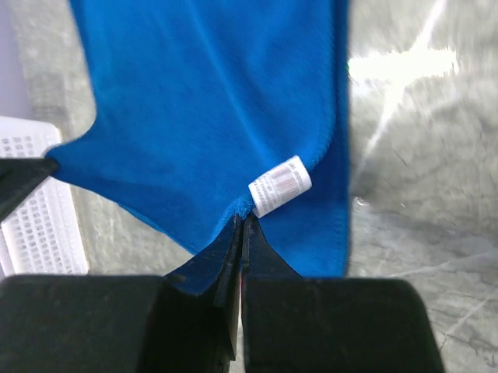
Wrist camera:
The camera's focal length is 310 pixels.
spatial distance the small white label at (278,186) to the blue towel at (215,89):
4 inches
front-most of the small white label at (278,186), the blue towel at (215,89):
the small white label
